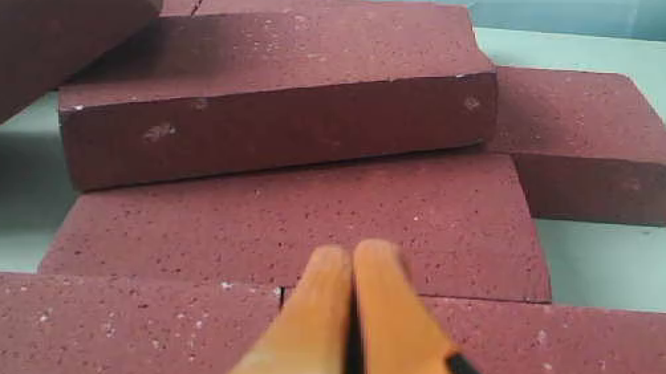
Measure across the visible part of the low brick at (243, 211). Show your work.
True span ≈ 23.3 cm
Edge pixels: (77, 202), (534, 229)
Span in the image = sqrt((534 - 77)^2 + (229 - 202)^2) = 458 px
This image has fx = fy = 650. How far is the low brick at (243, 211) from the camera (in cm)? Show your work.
Depth = focal length * true span / span in the image = 650 * 23.3 / 458 = 33.1 cm
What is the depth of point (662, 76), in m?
0.61
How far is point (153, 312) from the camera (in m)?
0.28
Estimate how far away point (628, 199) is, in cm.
41.8
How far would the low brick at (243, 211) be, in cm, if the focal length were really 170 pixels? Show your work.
Depth = focal length * true span / span in the image = 170 * 23.3 / 458 = 8.6 cm
